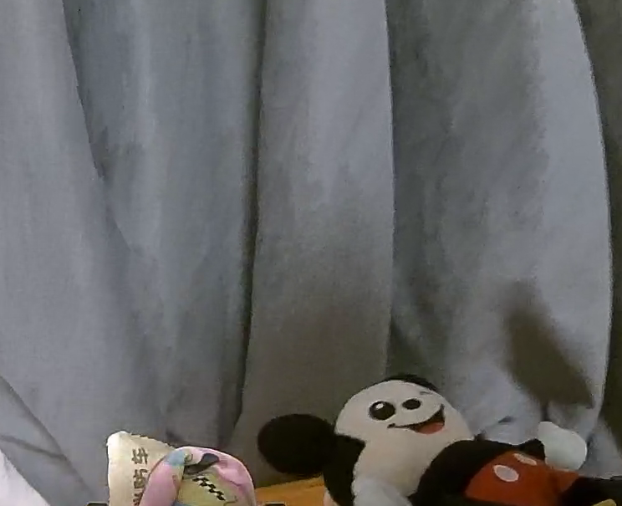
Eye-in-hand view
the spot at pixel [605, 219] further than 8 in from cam Yes
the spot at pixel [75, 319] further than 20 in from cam No
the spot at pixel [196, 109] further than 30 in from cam No
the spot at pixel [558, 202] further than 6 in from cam Yes
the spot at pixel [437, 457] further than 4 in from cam Yes
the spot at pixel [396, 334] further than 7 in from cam Yes
